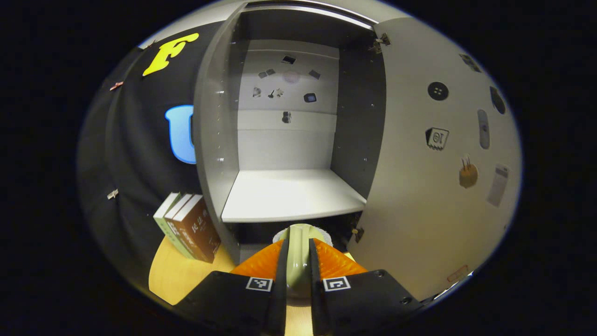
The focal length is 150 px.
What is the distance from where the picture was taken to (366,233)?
340 mm

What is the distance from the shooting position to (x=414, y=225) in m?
0.201

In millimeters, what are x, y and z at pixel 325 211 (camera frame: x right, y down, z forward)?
(67, 111, 335)

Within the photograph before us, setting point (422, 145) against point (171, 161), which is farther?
point (171, 161)

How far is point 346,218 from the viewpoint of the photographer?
459mm

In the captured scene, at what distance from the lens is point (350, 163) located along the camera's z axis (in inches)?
18.82

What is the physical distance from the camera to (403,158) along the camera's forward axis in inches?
9.58

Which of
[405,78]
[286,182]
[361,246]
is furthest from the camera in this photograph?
[286,182]

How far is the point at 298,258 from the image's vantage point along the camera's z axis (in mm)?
97

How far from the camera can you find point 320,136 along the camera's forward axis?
0.571 metres

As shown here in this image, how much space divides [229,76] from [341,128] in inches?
16.69

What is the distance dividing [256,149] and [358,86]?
441 mm

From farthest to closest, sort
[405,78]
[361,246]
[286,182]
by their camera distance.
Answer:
[286,182] → [361,246] → [405,78]

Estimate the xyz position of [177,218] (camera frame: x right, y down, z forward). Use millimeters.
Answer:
(-364, 167, 322)

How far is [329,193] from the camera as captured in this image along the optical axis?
1.390 feet

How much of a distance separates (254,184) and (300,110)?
1.129ft

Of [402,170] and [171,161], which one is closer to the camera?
[402,170]

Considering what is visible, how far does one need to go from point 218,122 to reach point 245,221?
10.15 inches

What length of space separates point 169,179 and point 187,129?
342 mm

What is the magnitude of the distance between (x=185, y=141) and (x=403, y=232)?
89.2cm

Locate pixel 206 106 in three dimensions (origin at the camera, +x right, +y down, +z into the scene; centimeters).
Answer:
(-16.1, -13.0, 21.0)

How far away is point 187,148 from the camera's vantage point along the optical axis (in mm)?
585

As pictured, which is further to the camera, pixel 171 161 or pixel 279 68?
pixel 171 161
